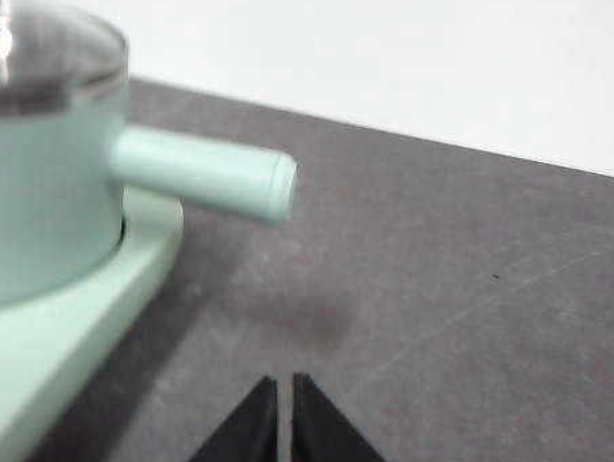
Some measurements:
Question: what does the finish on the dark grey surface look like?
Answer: mottled, with a faint pale streak

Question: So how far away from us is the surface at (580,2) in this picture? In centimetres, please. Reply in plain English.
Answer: I'd say 63.1 centimeters.

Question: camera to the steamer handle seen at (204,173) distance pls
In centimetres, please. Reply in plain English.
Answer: That's 25.9 centimeters.

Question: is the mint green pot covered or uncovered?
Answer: covered, clear lid on

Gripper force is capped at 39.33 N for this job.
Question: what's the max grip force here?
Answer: 39.33 N

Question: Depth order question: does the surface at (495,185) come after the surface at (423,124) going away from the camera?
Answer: no

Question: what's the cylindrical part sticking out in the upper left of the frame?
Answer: a mint green handle

